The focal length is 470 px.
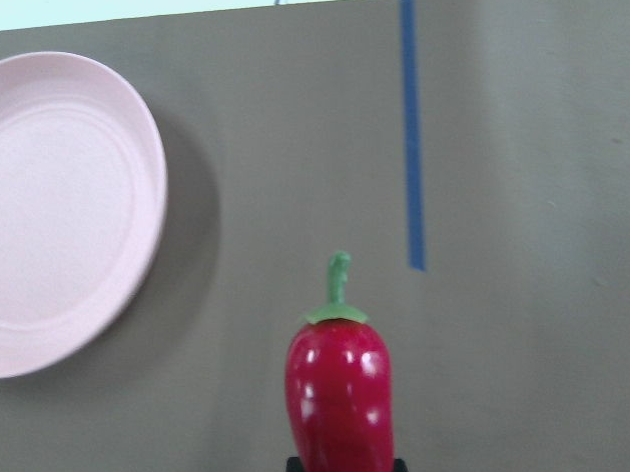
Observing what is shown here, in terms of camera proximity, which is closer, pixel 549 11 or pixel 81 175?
pixel 549 11

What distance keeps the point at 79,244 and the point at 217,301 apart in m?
0.111

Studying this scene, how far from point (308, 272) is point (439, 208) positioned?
91 millimetres

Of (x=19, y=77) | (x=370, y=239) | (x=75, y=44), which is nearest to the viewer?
(x=370, y=239)

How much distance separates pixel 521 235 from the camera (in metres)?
0.280

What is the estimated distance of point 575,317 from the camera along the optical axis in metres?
0.265

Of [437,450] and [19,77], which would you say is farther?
[19,77]

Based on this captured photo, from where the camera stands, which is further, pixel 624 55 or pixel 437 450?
pixel 624 55

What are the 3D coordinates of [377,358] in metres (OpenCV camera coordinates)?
(0.017, 0.034, 0.130)

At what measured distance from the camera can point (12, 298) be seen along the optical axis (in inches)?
12.76

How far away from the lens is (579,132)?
0.950 feet

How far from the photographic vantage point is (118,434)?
29.3 centimetres

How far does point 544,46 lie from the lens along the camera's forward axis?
1.008ft

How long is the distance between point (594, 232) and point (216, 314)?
235mm

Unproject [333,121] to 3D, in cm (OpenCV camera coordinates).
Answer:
(1.2, -7.9, 32.0)

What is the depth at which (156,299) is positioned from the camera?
0.310 metres

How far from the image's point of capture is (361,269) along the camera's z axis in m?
0.292

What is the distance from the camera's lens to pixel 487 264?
280 mm

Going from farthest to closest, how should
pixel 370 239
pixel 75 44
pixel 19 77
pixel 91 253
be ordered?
pixel 75 44
pixel 19 77
pixel 91 253
pixel 370 239

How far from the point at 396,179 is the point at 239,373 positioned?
158mm

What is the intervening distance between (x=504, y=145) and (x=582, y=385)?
14.8 cm

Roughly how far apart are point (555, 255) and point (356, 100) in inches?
6.35

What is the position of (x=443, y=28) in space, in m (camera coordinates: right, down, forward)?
(0.089, -0.144, 0.323)
